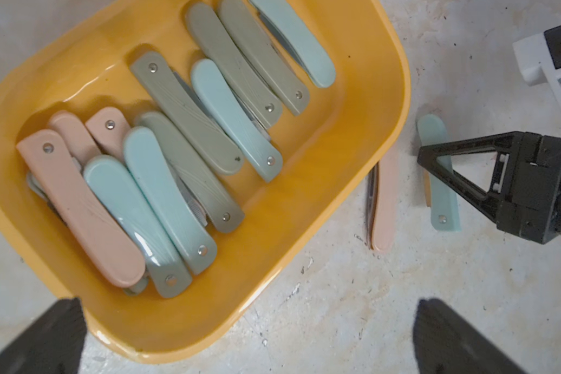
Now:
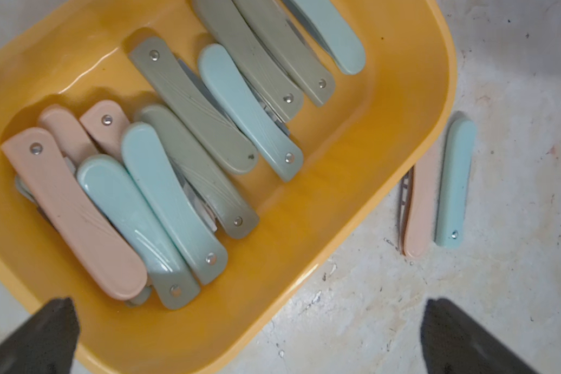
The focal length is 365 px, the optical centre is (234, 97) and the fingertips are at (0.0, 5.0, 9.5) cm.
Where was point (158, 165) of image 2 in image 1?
[156, 165]
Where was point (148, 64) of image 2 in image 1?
[147, 75]
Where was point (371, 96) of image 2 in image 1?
[340, 107]
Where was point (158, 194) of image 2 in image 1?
[156, 192]
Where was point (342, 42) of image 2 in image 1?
[315, 60]
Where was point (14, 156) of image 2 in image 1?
[28, 154]
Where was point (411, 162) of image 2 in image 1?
[373, 162]
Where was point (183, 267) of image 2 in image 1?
[178, 258]
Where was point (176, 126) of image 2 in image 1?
[172, 131]
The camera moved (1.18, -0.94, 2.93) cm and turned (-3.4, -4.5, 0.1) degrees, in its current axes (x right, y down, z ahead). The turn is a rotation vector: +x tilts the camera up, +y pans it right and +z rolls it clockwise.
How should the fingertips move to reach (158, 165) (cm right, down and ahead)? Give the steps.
Match in image 1: (156, 165)
Lens distortion: small
With the camera's turn undone = (156, 165) rotated by (3.4, 4.5, -0.1) degrees = (186, 142)
Shift in x = 186 − 158 = 28 px
Pixels from centre = 186 − 234 = -48 px
Depth = (focal length × move right − pixels from centre × move ahead) / shift = (365 × 1.18 − (-48) × 2.93) / 28 = (430.7 − (-140.64)) / 28 = 571.34 / 28 = 20.4 cm
Right of the camera ≈ -4.2 cm
Down from the camera ≈ 3.5 cm
From the fingertips = (right, down, depth) − fingertips = (-4.2, 3.5, 20.4) − (0.0, 5.0, 9.5) = (-4.2, -1.5, 10.9) cm
Between the fingers? no
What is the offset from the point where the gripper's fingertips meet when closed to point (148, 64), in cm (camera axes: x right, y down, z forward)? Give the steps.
Match in image 1: (147, 75)
Lens distortion: small
With the camera's turn undone = (147, 75) rotated by (3.4, 4.5, -0.1) degrees = (176, 54)
Shift in x = 176 − 148 = 28 px
Pixels from centre = 176 − 234 = -58 px
Depth = (focal length × move right − pixels from centre × move ahead) / shift = (365 × 1.18 − (-58) × 2.93) / 28 = (430.7 − (-169.94)) / 28 = 600.64 / 28 = 21.5 cm
Right of the camera ≈ -5.0 cm
Down from the camera ≈ -1.8 cm
From the fingertips = (right, down, depth) − fingertips = (-5.0, -1.8, 21.5) − (0.0, 5.0, 9.5) = (-5.0, -6.8, 12.0) cm
Between the fingers? no
